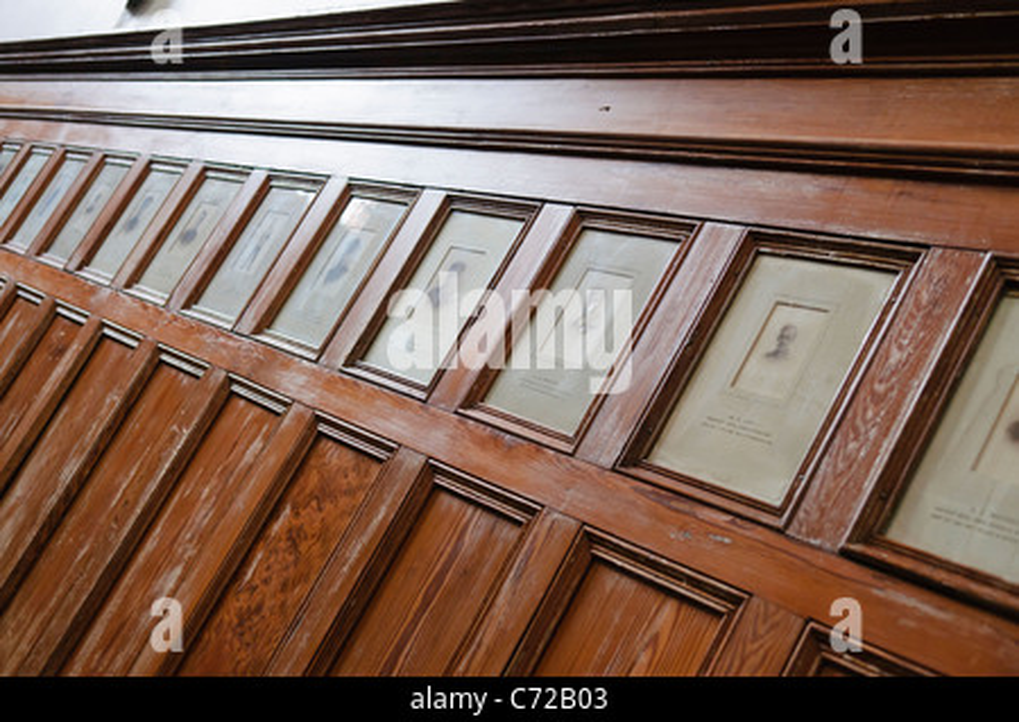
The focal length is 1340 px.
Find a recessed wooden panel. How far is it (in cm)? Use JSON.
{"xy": [175, 537], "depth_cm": 166.4}
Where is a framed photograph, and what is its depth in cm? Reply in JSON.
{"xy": [771, 376], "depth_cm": 133.6}
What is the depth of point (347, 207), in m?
1.85
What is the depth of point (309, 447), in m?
1.62
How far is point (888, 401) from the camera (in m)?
1.25
